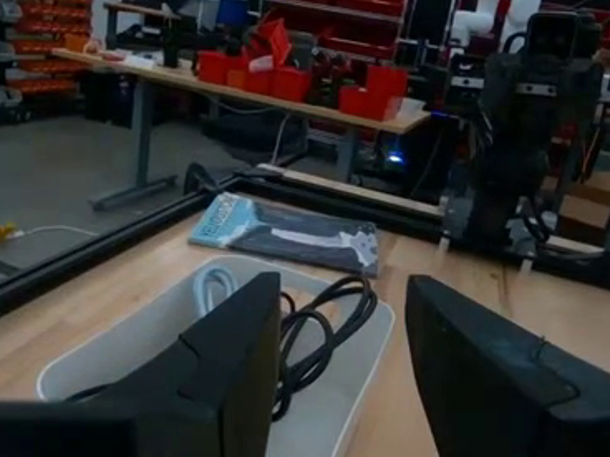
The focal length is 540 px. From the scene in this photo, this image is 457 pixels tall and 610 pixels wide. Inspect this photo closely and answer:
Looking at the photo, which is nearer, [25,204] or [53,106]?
[25,204]

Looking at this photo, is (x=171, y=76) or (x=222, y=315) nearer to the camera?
(x=222, y=315)

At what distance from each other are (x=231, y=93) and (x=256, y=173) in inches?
62.13

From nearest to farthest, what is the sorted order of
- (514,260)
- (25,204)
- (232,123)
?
(514,260) → (25,204) → (232,123)

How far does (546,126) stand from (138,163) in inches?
113.95

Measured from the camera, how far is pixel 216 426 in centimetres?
5.8

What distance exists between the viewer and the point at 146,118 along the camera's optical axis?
10.136 ft

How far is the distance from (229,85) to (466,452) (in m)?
2.439

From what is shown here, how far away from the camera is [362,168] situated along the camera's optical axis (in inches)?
125.32

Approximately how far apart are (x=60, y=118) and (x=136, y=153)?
5.955ft

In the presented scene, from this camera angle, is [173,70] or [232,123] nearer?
[173,70]

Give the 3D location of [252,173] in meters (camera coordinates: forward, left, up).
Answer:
(0.852, 0.083, 0.089)

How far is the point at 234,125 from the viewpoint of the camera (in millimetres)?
3522

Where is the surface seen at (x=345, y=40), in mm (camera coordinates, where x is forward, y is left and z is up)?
(3805, -290, 1351)

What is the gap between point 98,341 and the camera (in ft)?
0.883

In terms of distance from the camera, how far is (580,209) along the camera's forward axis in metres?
3.130

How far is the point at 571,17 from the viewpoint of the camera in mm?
520

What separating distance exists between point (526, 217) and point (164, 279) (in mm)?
477

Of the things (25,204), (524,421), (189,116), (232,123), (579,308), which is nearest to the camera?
(524,421)

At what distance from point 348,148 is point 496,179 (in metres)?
2.071

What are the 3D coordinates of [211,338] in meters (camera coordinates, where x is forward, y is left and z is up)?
(0.076, 0.013, -0.015)

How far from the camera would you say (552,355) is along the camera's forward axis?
0.072 m

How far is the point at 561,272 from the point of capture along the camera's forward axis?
70.1 cm
